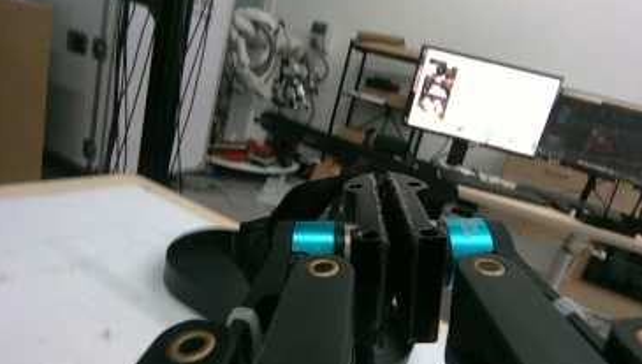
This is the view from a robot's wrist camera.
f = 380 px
Q1. What's the distance from my viewpoint to the surface at 387,148?
A1. 315.3 cm.

Q2. Based on this photo, what's the distance between the surface at 627,275 and the surface at 391,32?
A2. 243.1 cm.

Q3. Can you tell me which is farther away, the surface at 159,197 or the surface at 236,278?
A3. The surface at 159,197.

Q4. Please report the distance between the lens and the surface at 116,276.
A4. 40.7 cm.

